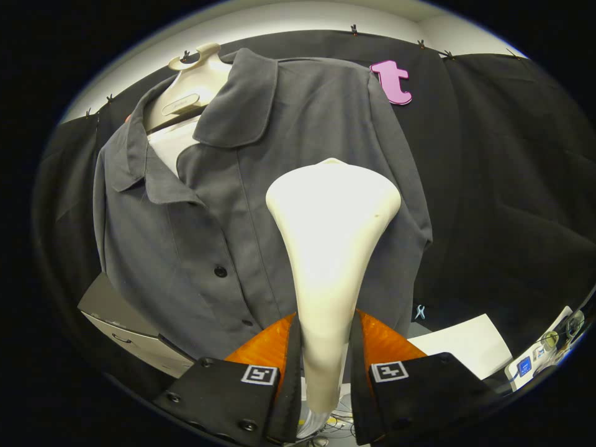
estimated depth of point [158, 266] ... 221 mm.
the grey shirt seen at [245, 186] depth ... 183 mm.
can see the cream garment steamer ... 1.
dark buttons (x, y) ... [220, 271]
point [261, 121] depth estimate ... 160 mm.
